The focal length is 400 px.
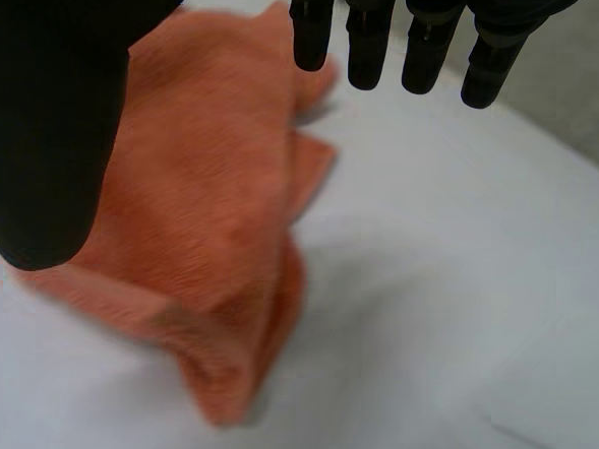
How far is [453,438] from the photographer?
0.20 meters

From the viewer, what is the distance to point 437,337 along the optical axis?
0.25 metres

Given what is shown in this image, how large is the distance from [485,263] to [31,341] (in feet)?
1.01

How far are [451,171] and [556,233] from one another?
11.7 centimetres

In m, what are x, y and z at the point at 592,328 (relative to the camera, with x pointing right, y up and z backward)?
(0.219, -0.078, -0.300)

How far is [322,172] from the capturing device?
33.0 cm

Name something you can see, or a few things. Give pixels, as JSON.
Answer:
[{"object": "towel", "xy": [205, 242]}]

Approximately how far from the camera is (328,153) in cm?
34.6

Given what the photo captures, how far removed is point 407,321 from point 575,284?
0.598 feet

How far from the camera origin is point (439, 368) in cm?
23.4

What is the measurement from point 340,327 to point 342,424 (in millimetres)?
54

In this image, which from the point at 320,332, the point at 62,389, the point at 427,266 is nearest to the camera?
the point at 62,389

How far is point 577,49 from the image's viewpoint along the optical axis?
0.60 m

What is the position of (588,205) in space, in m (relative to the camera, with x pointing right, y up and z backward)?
(0.341, 0.022, -0.475)

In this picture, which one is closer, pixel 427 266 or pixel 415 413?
pixel 415 413

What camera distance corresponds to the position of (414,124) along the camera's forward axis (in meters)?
0.45

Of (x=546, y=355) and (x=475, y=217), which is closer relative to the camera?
(x=546, y=355)

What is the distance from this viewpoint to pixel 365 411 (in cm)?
20.4
